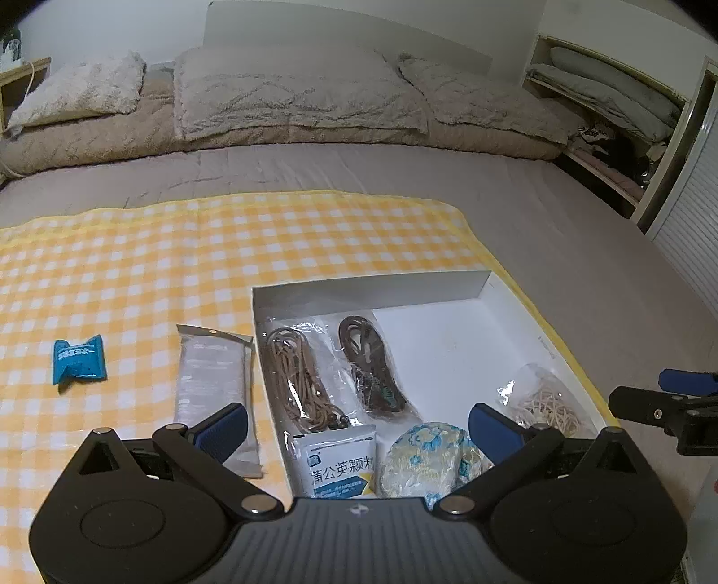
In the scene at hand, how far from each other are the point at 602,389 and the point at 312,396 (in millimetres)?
401

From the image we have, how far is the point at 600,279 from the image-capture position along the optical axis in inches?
23.01

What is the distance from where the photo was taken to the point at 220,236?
439mm

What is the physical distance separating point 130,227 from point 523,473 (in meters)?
0.558

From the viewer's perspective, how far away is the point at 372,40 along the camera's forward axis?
34.16 inches

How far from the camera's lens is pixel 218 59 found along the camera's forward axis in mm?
632

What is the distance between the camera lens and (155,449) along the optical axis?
8.1cm

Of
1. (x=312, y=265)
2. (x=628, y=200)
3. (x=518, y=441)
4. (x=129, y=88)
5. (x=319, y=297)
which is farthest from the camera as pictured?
(x=628, y=200)

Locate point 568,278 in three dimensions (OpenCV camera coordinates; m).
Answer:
(0.411, -0.098, 0.557)

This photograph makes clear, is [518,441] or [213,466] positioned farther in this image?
[518,441]

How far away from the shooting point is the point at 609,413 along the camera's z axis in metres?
0.350

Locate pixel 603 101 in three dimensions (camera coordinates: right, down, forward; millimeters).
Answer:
(944, -873, 798)

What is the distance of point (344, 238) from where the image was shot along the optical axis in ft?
1.595

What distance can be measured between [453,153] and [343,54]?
1.558ft

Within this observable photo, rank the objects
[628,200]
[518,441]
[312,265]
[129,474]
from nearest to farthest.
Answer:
[129,474] → [518,441] → [312,265] → [628,200]

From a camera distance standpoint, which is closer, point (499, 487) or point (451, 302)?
point (499, 487)

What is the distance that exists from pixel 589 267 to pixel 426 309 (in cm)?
48.6

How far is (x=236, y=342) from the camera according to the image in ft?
1.010

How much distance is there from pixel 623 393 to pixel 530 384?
9.05 inches

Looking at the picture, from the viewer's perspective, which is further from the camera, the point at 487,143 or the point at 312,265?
the point at 487,143

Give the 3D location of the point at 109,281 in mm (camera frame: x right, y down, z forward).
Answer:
(-323, -61, 344)

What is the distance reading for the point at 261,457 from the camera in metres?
0.255

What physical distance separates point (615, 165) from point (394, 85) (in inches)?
40.14
